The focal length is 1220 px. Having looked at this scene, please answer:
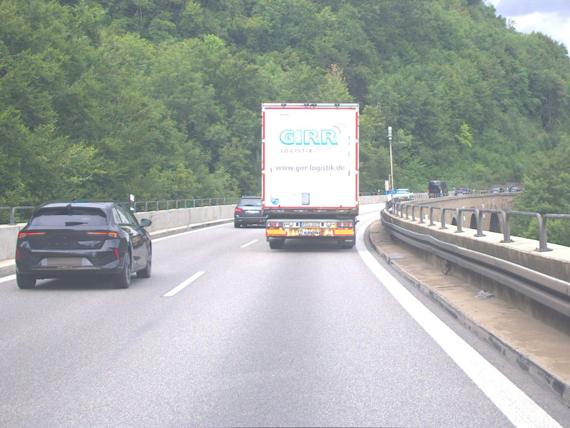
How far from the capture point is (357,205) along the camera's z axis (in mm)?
31115

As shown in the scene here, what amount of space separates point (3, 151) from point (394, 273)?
20957mm

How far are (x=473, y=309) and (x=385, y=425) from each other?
6.96m

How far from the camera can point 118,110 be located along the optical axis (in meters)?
57.4

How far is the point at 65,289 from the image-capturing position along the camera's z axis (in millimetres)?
19375

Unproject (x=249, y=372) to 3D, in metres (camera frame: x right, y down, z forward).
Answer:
(-0.30, 1.33, 10.36)

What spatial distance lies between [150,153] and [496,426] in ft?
164

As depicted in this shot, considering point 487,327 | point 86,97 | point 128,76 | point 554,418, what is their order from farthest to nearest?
point 128,76 → point 86,97 → point 487,327 → point 554,418

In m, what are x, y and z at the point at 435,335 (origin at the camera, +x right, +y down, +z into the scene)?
(1.61, 1.28, 13.04)

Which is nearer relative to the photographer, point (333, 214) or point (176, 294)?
point (176, 294)

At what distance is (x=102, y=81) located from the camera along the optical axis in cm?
5307

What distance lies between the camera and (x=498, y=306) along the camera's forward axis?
14844 mm

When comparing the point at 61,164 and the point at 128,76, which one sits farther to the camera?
the point at 128,76

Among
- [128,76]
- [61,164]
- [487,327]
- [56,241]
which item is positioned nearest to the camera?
[487,327]

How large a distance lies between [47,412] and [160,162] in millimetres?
58081

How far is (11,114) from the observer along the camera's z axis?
134 feet

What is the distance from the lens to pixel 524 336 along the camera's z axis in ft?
39.1

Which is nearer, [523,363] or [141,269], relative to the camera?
[523,363]

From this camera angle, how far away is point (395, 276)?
22.3 metres

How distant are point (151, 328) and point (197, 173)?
50.7 metres

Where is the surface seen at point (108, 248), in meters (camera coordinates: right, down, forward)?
(-2.62, 0.51, 18.14)

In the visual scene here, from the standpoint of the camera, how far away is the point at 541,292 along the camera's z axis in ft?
40.2

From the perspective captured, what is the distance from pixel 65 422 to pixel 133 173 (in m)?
48.4
